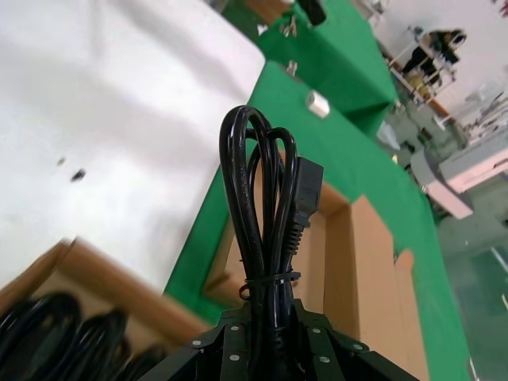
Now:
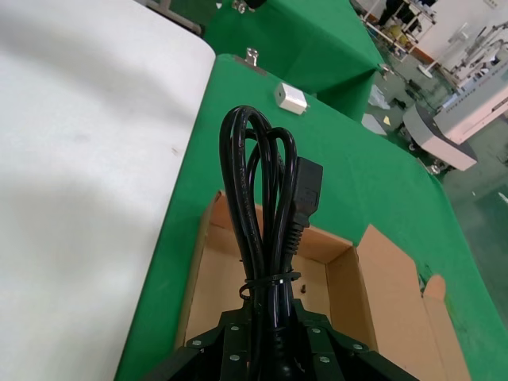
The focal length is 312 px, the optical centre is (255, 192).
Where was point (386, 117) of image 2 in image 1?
[395, 155]
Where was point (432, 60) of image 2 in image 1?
[448, 114]
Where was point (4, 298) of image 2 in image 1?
[137, 162]
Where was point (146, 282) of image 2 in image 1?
[211, 183]
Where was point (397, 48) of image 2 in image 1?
[416, 96]
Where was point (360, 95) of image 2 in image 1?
[374, 122]
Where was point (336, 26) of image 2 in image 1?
[362, 61]
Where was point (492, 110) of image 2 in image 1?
[494, 166]
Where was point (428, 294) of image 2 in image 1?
[399, 263]
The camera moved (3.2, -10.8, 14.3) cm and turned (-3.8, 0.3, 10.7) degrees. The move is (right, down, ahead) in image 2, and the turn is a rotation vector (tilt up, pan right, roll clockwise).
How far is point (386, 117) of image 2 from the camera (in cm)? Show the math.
Match in image 1: (395, 155)
Lens distortion: small
Corrected for the turn = (395, 155) rotated by (3.8, -0.3, -10.7) degrees = (384, 108)
Shift in y = 108 - 117 = -9 px, too small to triangulate
Depth by eye: about 316.5 cm
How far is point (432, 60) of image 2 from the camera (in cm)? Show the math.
Match in image 1: (448, 114)
Lens distortion: small
Corrected for the turn = (448, 114) rotated by (3.8, -0.3, -10.7) degrees = (430, 57)
Shift in y = 57 - 60 = -3 px, too small to triangulate
Depth by eye: about 531.1 cm
